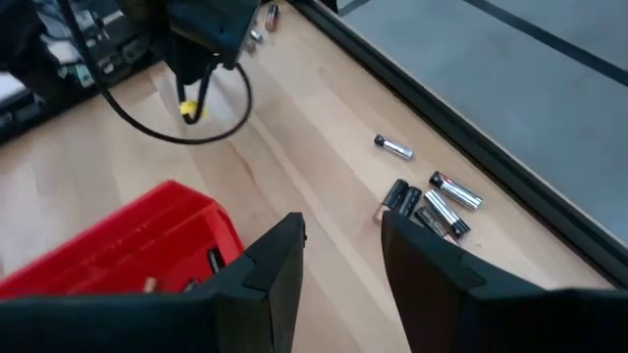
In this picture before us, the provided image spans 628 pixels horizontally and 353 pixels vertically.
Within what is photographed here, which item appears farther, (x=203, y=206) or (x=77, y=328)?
(x=203, y=206)

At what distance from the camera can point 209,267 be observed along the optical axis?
1.008 ft

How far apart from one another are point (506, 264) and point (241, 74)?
38.0 centimetres

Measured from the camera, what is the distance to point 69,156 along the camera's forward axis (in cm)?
42.3

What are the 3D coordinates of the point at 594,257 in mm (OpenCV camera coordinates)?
(225, 66, 253)

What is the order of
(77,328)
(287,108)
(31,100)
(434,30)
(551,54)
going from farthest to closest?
1. (434,30)
2. (551,54)
3. (31,100)
4. (287,108)
5. (77,328)

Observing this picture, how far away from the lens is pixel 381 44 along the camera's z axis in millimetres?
1625

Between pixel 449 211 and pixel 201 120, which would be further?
pixel 201 120

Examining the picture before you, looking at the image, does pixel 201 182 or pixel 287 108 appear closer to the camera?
pixel 201 182

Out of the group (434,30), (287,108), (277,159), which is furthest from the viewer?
(434,30)

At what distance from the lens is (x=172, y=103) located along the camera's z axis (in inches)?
17.25

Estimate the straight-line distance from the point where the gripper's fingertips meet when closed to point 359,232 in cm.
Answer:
20.1

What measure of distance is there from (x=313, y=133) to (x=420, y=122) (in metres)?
0.120

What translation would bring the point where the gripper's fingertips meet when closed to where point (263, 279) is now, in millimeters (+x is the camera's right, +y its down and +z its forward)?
(-20, 2, -47)

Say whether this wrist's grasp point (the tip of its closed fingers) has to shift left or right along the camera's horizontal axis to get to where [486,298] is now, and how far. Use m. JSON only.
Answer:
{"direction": "right", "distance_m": 0.019}

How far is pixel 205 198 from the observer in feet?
0.912

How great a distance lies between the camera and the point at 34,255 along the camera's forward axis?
35.5 cm

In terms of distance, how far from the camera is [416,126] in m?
0.351

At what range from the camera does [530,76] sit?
1371 mm

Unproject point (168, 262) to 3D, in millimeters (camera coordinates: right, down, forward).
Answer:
(-138, 83, 305)

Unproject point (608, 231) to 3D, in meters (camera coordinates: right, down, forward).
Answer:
(0.239, 0.046, 0.255)

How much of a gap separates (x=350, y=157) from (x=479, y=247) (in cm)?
15.0

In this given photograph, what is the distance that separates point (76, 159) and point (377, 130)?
391 mm

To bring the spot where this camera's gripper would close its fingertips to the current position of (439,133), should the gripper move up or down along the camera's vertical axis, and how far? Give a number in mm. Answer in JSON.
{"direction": "up", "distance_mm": 63}

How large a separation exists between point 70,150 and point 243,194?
27.2 cm

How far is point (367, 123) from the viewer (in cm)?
36.5

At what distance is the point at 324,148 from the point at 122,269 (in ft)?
0.746
